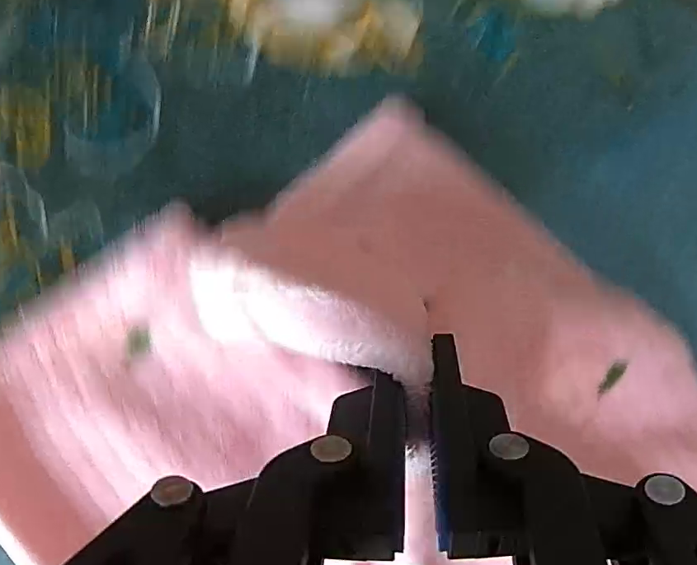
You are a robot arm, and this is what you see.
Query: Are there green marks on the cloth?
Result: Yes, there are.
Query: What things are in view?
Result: Black gripper, pink cloth, teal patterned surface
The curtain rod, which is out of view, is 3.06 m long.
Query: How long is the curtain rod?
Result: 3.06 m
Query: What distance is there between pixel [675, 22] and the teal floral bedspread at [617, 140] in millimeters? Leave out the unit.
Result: 149
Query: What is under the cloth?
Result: The cloth is on a teal patterned surface.
